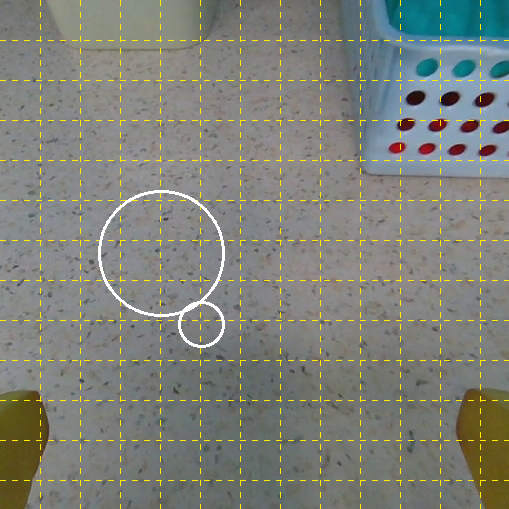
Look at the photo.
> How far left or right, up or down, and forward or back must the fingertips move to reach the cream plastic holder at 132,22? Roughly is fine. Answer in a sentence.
You'd move 3 in to the left, 4 in up and 11 in forward.
